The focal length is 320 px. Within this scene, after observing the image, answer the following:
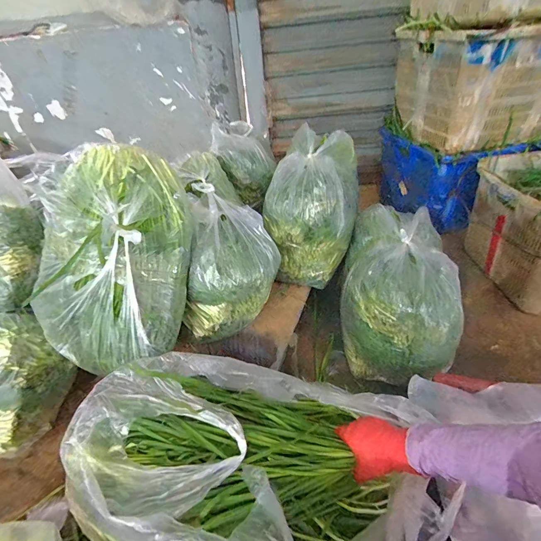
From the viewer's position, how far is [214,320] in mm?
762

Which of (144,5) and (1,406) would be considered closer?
(1,406)

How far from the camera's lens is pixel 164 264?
2.265ft

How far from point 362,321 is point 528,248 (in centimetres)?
53.5

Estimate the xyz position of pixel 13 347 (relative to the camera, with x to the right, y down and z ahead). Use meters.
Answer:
(-0.577, 0.172, 0.723)

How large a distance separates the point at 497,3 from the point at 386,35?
440mm

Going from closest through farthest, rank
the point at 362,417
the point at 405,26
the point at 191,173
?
the point at 362,417 → the point at 191,173 → the point at 405,26

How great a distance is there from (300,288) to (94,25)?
1.33 m

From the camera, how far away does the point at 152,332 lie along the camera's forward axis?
0.65 meters

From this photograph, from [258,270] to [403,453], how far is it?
17.51 inches

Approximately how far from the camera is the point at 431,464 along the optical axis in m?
0.43

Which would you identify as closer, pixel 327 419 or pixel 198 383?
pixel 198 383

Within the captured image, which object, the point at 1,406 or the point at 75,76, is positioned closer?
the point at 1,406

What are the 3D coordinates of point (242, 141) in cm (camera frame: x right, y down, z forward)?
(-9.5, -44.3, 110.6)

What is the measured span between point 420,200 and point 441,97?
35.9cm

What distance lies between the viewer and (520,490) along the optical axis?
34.6cm

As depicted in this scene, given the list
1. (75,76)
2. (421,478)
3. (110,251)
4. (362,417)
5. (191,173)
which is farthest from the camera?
(75,76)

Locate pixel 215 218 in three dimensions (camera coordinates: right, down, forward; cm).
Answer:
(-13.2, -12.5, 77.8)

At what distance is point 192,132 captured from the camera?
1.49 metres

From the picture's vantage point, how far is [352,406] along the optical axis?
22.00 inches

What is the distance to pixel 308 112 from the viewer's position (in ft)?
6.31

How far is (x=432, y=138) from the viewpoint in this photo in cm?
112.6

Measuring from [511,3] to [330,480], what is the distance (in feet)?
3.59
